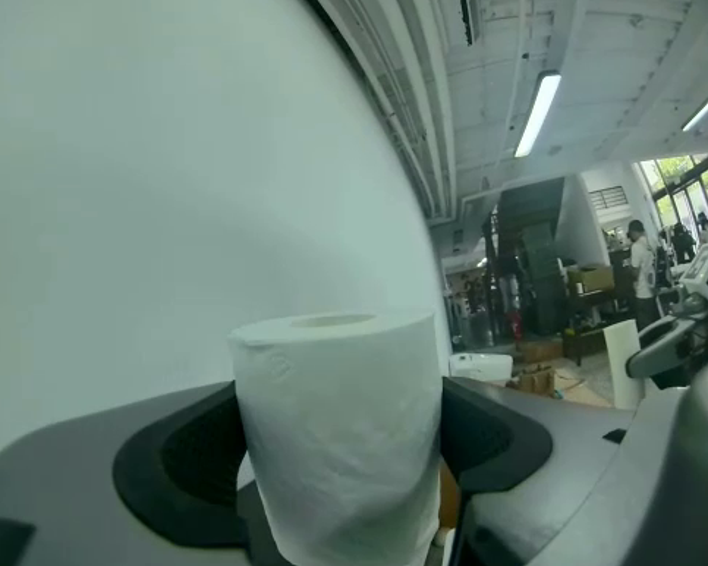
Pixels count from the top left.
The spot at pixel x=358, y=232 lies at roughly 49.0 cm from the camera.
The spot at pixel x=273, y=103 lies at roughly 27.6 cm from the camera.
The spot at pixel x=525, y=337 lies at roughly 306.6 cm from the camera.
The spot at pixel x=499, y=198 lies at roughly 325.3 cm from the camera.
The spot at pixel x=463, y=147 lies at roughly 211.3 cm from the camera.
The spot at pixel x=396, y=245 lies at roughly 85.1 cm from the camera.
